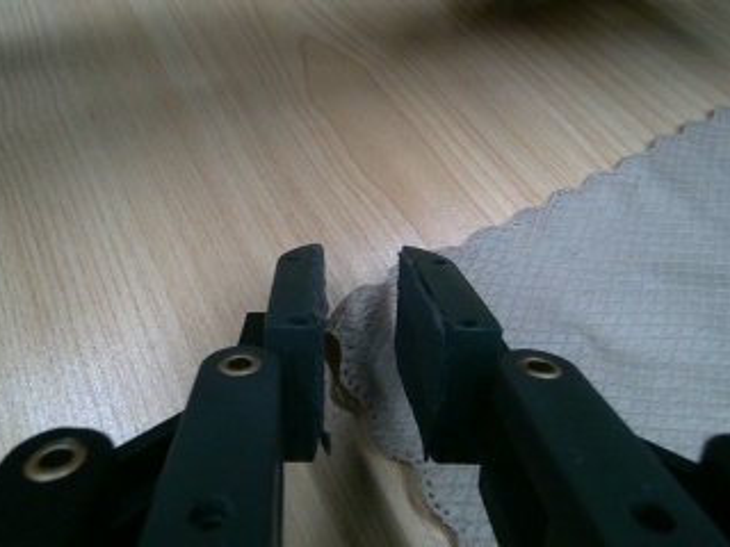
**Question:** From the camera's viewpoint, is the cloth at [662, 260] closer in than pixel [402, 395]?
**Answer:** no

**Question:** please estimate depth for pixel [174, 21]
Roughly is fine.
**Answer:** roughly 163 mm

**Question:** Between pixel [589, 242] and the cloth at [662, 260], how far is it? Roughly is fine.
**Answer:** roughly 19 mm

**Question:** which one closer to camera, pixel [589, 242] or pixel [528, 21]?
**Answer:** pixel [589, 242]

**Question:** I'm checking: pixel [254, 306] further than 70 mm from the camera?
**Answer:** yes

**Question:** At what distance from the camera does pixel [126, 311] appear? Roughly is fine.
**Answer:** roughly 110 mm

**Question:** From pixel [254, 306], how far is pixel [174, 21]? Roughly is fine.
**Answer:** roughly 113 mm

